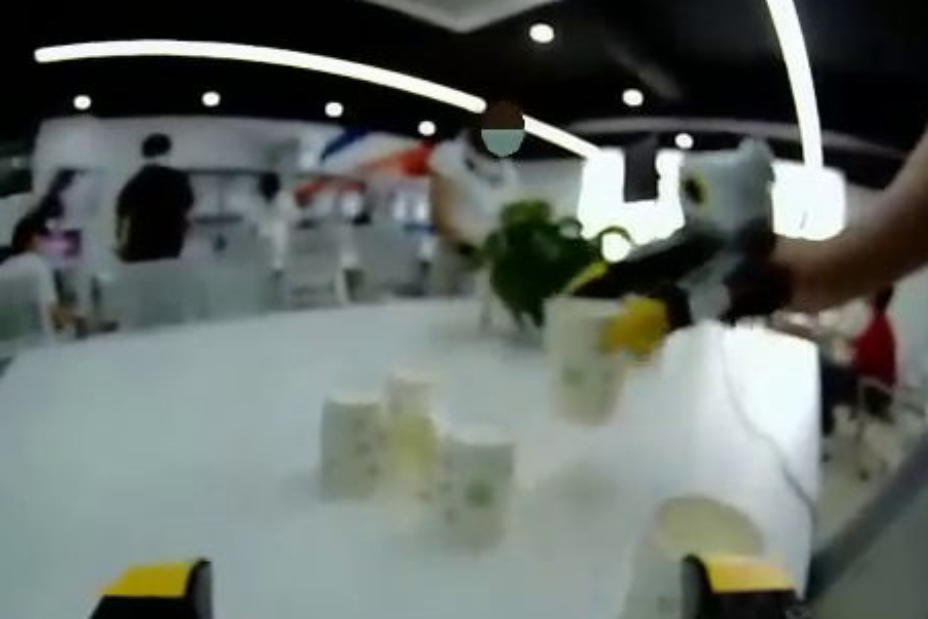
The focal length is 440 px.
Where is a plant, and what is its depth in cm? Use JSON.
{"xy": [536, 251], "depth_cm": 79.2}
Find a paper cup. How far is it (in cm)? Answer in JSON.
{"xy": [352, 445], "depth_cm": 34.3}
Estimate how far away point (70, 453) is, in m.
0.349
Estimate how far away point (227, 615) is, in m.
0.214
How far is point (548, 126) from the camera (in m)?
4.595
